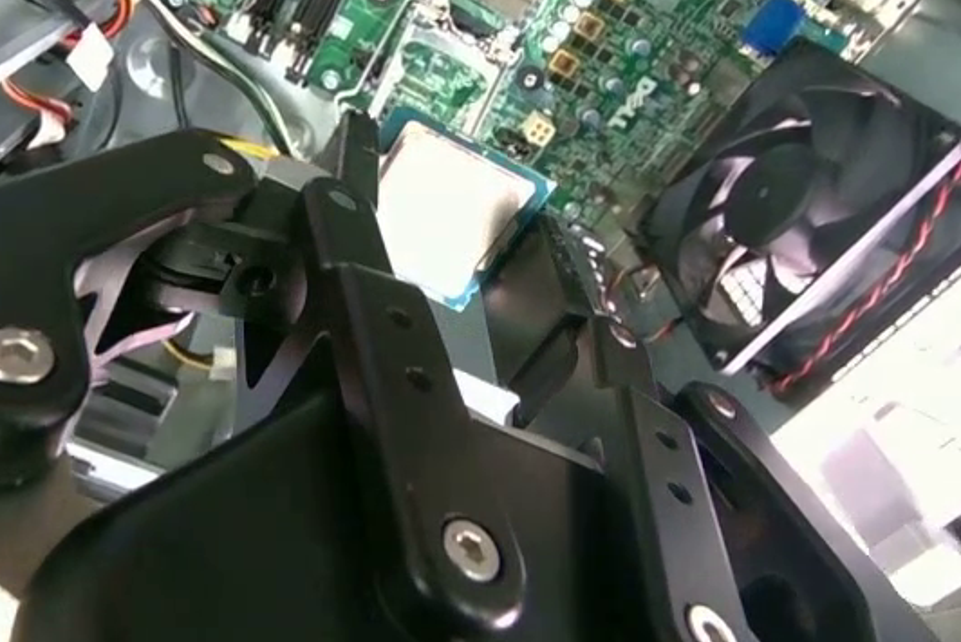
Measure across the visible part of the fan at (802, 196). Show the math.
Physical size ≈ 9.2 cm
Edge pixels: (694, 328), (892, 88)
Size in pixels = √((892 − 694)² + (328 − 88)²) = 311 px
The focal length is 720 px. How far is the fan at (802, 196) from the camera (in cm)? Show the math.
Depth = focal length × physical size ÷ size in pixels = 720 × 9.2 ÷ 311 = 21.3 cm
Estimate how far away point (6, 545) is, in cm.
6.1
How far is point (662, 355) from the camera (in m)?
0.287
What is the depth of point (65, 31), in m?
0.237
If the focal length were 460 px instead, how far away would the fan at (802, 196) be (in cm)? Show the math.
Depth = focal length × physical size ÷ size in pixels = 460 × 9.2 ÷ 311 = 13.6 cm
